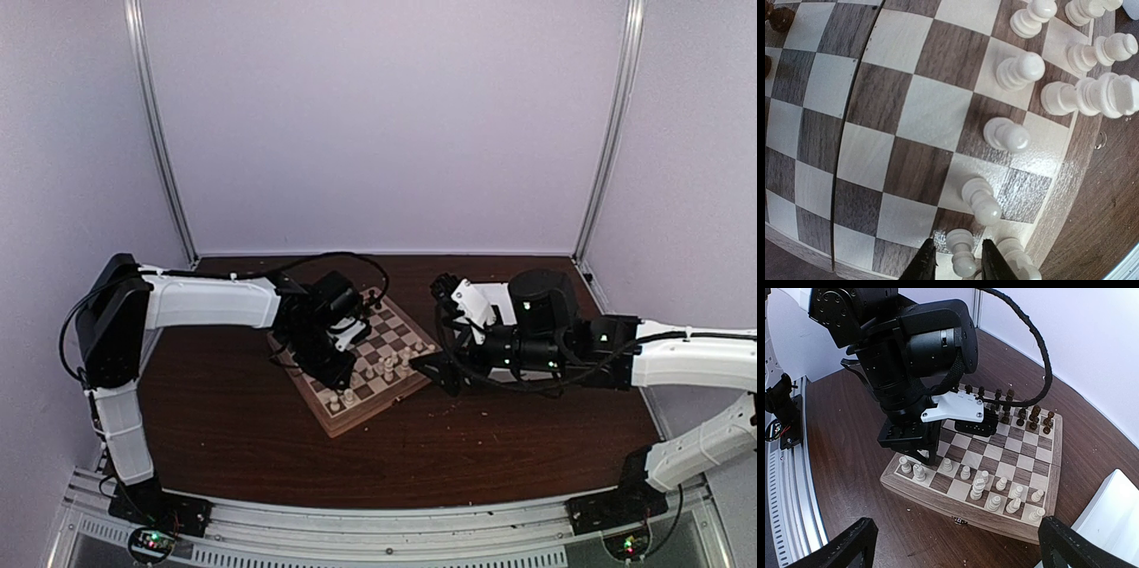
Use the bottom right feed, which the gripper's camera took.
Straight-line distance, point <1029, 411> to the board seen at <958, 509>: 0.263 m.
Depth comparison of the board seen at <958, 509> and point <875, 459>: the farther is point <875, 459>.
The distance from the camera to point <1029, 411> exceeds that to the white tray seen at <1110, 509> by 0.133 m.
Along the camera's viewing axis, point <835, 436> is 0.386 m out.
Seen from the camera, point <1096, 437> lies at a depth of 0.405 m.
